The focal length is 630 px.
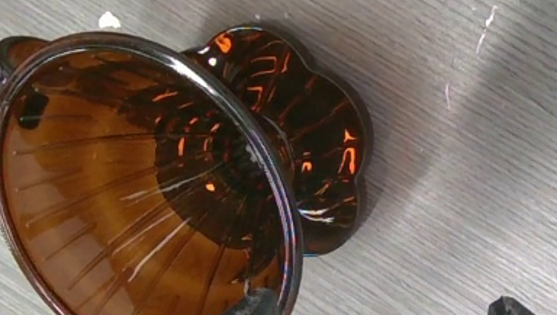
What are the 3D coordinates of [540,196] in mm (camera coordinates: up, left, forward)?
(-13, -94, 214)

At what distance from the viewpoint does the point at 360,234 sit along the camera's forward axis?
253 mm

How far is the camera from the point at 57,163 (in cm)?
21.9

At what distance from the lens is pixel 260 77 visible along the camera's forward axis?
0.230m

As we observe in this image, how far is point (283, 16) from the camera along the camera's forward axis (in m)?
0.243

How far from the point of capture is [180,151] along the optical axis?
0.242 meters

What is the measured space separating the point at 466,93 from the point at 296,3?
0.070m

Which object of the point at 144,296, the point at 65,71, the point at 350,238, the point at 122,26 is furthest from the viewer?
the point at 122,26

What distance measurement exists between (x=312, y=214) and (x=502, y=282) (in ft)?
0.257

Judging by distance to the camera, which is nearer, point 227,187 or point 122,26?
point 227,187

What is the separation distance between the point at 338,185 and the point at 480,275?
0.066 m

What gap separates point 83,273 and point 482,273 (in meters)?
0.144

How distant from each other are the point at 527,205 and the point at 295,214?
0.326 ft

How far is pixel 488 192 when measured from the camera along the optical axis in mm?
223

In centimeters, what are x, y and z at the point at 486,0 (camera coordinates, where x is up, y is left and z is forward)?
(5.2, -6.9, 20.7)

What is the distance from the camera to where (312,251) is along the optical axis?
0.246 meters

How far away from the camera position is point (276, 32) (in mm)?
245

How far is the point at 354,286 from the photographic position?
0.261 metres

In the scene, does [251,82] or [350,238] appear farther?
[350,238]

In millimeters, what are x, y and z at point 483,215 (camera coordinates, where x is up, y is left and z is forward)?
(-21, -77, 226)

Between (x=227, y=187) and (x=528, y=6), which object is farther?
(x=227, y=187)

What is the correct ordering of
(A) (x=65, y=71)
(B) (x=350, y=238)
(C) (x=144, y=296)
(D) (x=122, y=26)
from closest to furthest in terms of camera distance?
(A) (x=65, y=71), (C) (x=144, y=296), (B) (x=350, y=238), (D) (x=122, y=26)
